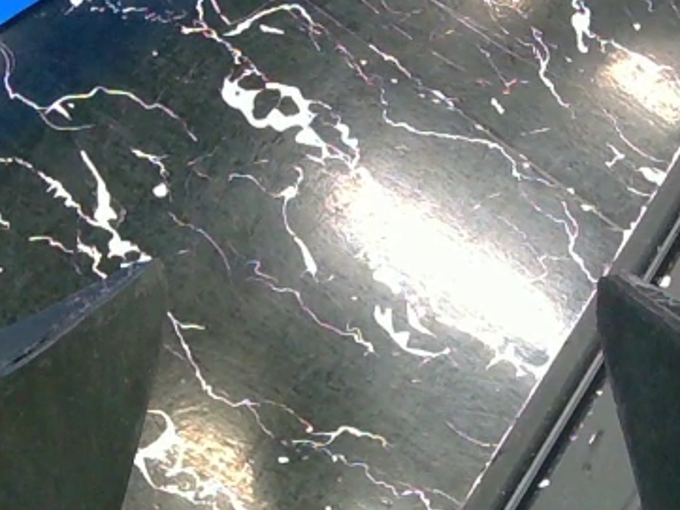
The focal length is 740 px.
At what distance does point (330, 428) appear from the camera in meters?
0.342

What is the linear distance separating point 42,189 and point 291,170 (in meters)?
0.110

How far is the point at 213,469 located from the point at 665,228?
244mm

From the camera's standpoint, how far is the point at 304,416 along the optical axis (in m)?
0.341

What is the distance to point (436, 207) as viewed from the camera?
34.7 cm

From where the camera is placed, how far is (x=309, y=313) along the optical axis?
0.342 metres

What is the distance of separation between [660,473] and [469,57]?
268 millimetres

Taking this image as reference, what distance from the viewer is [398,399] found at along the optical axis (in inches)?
13.56

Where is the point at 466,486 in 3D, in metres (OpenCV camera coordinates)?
(0.059, 0.107, 0.346)

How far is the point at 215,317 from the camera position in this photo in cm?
33.9

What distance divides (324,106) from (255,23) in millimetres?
51

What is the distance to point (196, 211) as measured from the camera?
0.339m

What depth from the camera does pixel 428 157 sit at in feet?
1.139

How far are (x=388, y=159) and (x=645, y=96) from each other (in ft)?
0.445

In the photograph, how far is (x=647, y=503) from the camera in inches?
4.84

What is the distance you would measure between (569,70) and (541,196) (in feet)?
0.216

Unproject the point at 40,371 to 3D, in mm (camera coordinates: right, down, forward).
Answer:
(-38, 15, 97)

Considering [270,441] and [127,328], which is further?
[270,441]

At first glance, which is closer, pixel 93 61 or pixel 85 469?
pixel 85 469

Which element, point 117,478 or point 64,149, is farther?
point 64,149

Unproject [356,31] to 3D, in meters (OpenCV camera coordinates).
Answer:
(0.008, -0.108, 0.346)
